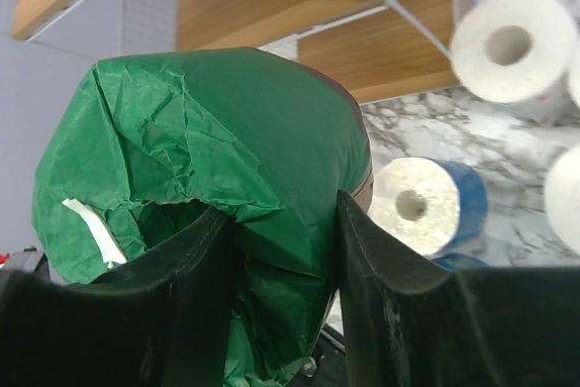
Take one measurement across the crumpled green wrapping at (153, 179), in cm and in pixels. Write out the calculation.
Real size ≈ 9.9 cm
Edge pixels: (51, 137), (334, 255)
Size in the image = √((334 − 51)² + (255 − 137)²) = 307 px
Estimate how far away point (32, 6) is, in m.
0.326
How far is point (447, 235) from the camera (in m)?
0.404
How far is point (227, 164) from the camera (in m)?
0.107
